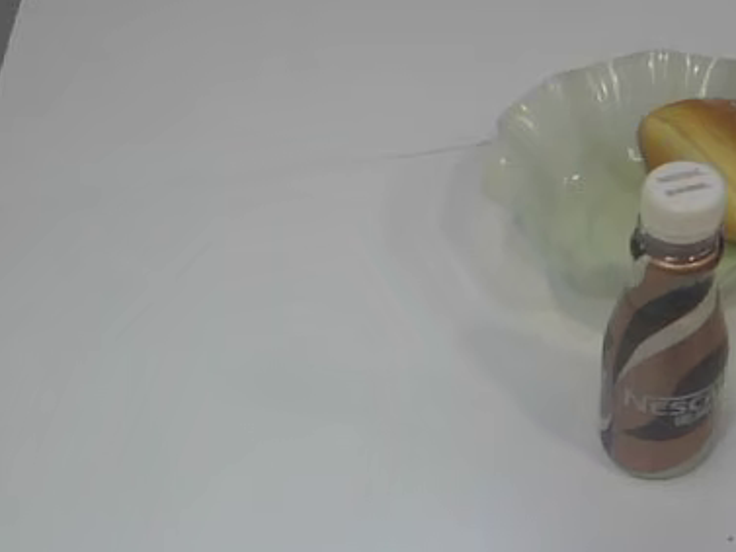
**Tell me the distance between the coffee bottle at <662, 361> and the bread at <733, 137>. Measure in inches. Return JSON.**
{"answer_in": 7.9}

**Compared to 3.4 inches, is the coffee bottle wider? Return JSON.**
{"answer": false}

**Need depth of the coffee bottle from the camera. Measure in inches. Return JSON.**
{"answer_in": 16.2}

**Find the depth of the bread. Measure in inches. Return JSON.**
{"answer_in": 21.5}

